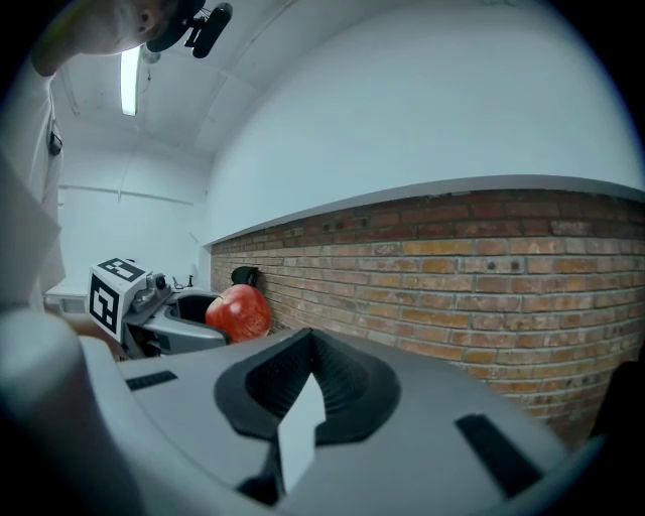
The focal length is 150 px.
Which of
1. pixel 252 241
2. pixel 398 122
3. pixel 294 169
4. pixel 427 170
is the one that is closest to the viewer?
pixel 427 170

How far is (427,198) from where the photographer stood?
44.3 cm

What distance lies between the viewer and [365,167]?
448 millimetres

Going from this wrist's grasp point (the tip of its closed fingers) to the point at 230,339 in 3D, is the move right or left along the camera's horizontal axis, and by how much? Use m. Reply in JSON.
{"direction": "left", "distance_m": 0.092}

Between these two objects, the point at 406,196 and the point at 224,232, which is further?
the point at 224,232

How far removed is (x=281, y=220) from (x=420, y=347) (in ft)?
2.720

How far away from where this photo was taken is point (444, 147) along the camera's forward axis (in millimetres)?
295

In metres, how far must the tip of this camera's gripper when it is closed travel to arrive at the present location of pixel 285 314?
0.846

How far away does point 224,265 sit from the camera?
5.375ft

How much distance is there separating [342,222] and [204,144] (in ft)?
9.670

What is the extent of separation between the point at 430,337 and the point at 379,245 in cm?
37.3

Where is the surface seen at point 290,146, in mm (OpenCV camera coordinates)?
(-160, -584, 701)

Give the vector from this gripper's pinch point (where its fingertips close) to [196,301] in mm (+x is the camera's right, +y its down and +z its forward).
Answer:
(-184, 16, 83)

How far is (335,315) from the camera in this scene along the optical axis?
65.7cm

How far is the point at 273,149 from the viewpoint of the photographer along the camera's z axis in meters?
0.809

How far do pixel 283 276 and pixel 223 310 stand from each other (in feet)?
2.508

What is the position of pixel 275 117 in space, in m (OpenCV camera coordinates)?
(-0.329, -1.012, 0.857)

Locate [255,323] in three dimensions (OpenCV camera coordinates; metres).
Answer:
(-0.075, 0.077, 0.160)

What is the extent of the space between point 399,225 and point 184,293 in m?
0.611

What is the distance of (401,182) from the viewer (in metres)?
0.379

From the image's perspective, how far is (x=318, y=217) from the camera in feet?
2.450

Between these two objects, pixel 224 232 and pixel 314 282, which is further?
pixel 224 232

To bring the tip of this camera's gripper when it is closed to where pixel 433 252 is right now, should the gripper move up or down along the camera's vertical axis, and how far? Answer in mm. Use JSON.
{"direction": "up", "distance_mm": 66}

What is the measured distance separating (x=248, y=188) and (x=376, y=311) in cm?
110.2

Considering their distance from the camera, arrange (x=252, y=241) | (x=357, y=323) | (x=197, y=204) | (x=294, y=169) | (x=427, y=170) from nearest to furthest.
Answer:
(x=427, y=170)
(x=357, y=323)
(x=294, y=169)
(x=252, y=241)
(x=197, y=204)

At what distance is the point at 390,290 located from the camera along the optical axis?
516 mm

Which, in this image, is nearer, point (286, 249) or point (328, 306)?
point (328, 306)
